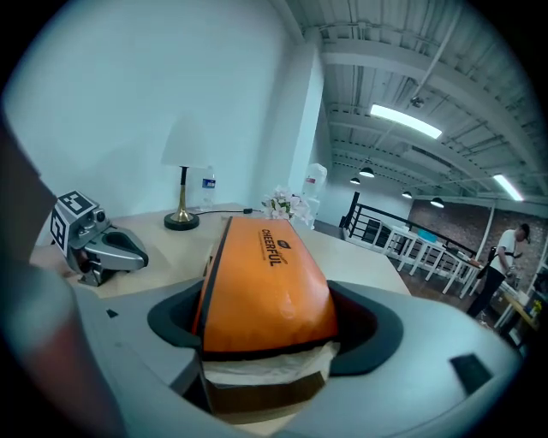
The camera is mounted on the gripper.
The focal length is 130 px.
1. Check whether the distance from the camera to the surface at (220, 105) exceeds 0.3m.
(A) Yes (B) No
(A) Yes
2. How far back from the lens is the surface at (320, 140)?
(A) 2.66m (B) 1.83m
(A) 2.66m
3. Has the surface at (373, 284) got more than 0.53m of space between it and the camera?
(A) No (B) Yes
(A) No
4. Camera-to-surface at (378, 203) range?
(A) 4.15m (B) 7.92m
(A) 4.15m
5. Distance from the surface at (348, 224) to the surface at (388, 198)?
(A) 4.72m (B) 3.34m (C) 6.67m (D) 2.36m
(D) 2.36m
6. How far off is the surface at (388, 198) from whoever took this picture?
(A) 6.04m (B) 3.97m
(B) 3.97m
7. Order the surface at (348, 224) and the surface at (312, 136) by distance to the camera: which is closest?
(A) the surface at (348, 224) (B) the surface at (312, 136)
(B) the surface at (312, 136)
